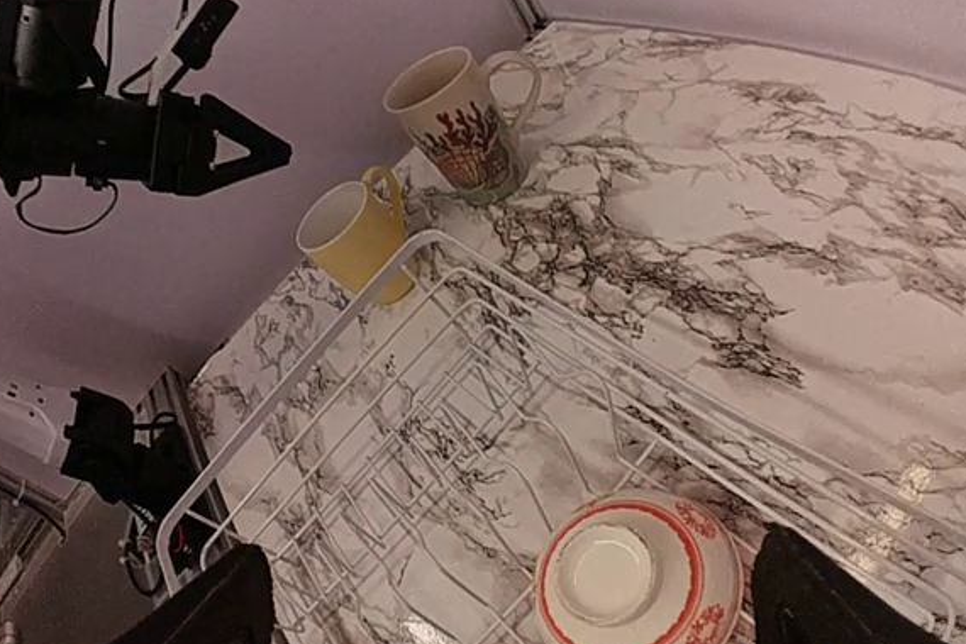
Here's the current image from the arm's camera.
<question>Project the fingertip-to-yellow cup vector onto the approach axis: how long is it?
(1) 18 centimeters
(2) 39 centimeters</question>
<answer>2</answer>
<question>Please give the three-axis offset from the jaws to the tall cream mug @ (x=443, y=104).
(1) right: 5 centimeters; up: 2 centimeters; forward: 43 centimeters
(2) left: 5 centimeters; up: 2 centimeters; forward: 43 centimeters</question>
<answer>2</answer>
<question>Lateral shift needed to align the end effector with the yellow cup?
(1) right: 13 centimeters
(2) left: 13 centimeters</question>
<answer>2</answer>
